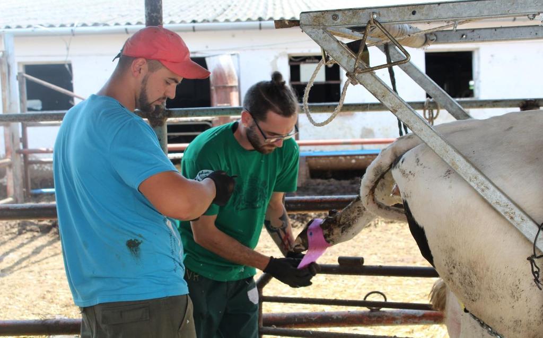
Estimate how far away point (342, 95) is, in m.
1.73
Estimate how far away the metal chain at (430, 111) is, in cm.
264.8
